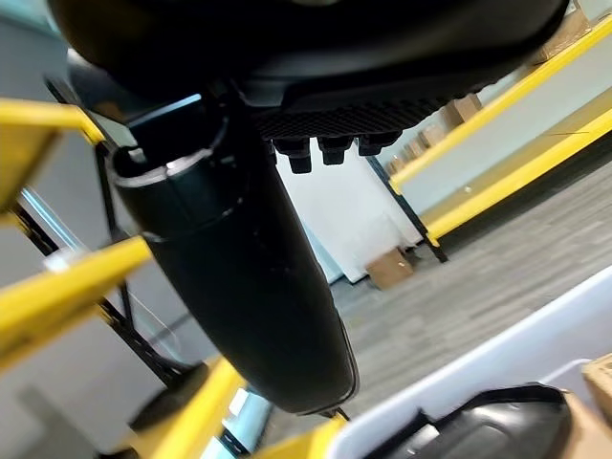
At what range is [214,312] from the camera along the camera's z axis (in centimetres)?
6.6

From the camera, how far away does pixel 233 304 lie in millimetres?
65

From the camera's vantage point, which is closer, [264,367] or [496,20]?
[496,20]

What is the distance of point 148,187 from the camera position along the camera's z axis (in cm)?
5.1

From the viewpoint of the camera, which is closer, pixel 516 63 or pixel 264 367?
pixel 516 63

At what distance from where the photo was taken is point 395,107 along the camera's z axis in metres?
0.06

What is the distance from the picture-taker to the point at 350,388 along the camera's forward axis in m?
0.09

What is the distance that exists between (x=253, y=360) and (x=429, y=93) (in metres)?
0.07

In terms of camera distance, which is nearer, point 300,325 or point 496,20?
point 496,20

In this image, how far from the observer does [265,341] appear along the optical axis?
0.229ft

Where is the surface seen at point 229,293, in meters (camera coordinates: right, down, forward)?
(-0.017, 0.012, 0.063)

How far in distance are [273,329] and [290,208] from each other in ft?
0.10

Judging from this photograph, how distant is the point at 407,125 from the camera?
72 millimetres

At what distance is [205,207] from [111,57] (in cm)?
2.6

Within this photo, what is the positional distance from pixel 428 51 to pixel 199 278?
0.192 feet

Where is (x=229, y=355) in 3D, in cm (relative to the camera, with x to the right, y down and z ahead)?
(-2.0, 3.0, 7.4)

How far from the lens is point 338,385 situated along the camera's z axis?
85mm

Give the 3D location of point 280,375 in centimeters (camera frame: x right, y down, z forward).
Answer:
(-0.7, 3.6, 7.6)

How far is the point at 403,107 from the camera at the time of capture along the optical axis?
0.06 meters

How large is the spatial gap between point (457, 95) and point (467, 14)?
0.02 m

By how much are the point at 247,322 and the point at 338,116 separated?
51mm
